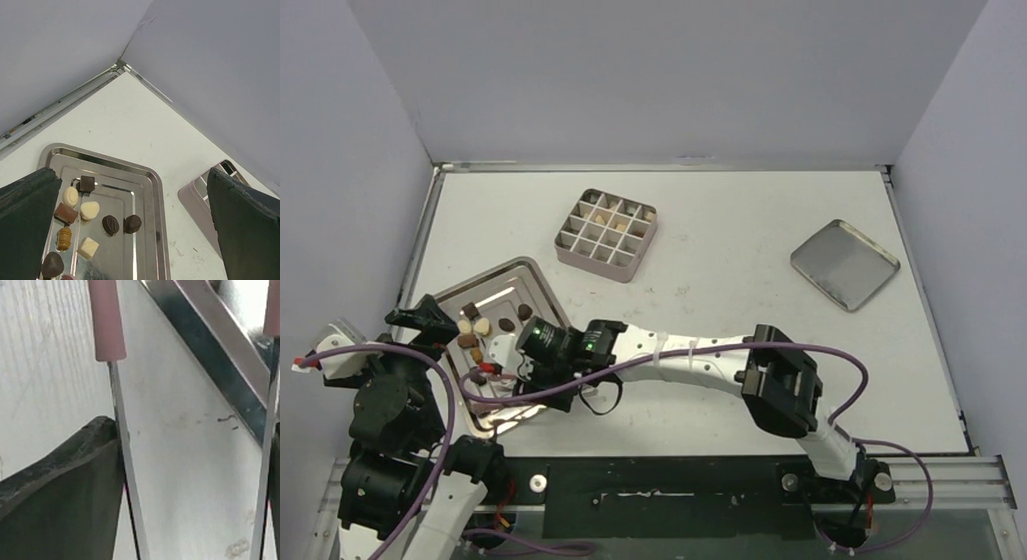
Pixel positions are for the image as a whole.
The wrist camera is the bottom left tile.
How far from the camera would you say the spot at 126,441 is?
Looks like 0.224 meters.
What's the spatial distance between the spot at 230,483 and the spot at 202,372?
roughly 0.051 meters
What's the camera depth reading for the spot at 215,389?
About 0.220 meters from the camera.
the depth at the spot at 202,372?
The depth is 0.217 meters.
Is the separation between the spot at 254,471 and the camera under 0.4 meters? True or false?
True.
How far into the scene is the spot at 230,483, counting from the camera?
Looks like 0.234 meters.
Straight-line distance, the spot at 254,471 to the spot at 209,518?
~0.030 meters
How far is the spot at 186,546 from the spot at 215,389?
That's roughly 0.074 meters.
